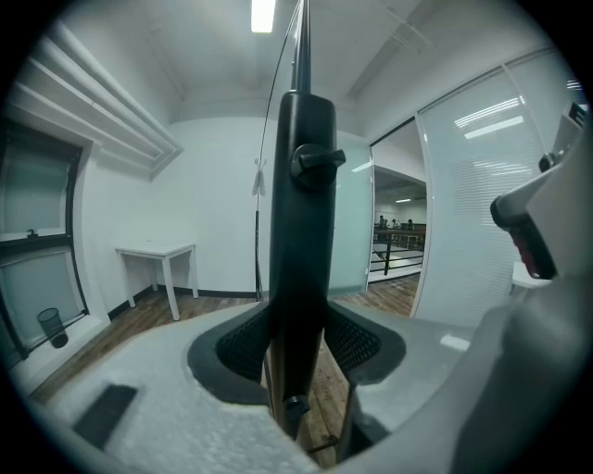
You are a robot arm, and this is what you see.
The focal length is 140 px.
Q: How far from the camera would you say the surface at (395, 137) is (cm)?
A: Around 215.2 cm
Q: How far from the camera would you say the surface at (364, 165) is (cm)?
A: Around 187.6 cm
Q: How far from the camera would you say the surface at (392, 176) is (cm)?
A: Around 255.5 cm
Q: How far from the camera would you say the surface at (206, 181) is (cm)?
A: Around 156.5 cm
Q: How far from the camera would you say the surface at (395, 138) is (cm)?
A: Around 215.9 cm
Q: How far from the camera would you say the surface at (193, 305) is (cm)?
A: Around 142.3 cm
